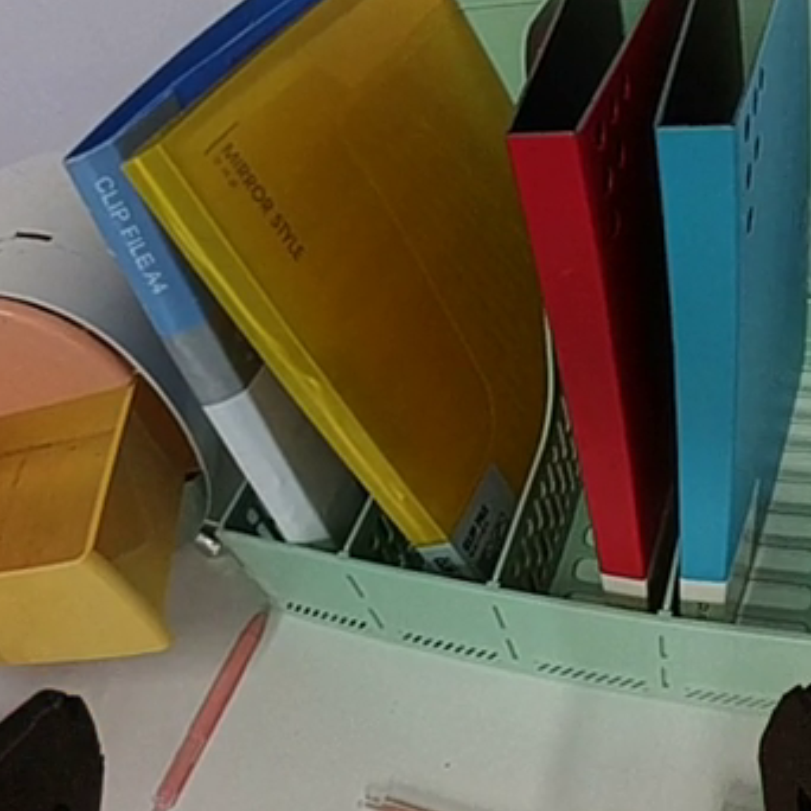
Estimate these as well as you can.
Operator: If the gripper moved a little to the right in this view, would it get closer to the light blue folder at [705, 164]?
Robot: yes
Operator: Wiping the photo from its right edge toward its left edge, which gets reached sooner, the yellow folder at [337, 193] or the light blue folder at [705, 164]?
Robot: the light blue folder
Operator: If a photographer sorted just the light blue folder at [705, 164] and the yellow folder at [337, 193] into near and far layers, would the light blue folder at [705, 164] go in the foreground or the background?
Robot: the foreground
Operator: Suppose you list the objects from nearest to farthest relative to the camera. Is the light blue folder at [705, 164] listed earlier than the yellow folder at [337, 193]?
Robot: yes
